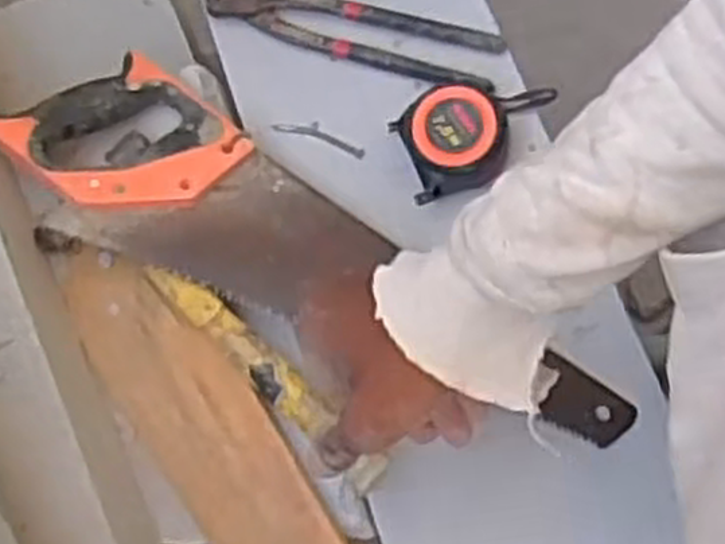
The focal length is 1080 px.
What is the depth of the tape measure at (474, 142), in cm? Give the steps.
Opposite edges: (407, 105), (551, 104)
True span: about 9.8 cm
Apparent span = sqrt((551 - 407)^2 + (105 - 104)^2) = 144 px
Depth = focal length * true span / apparent span = 1080 * 9.8 / 144 = 73.5 cm
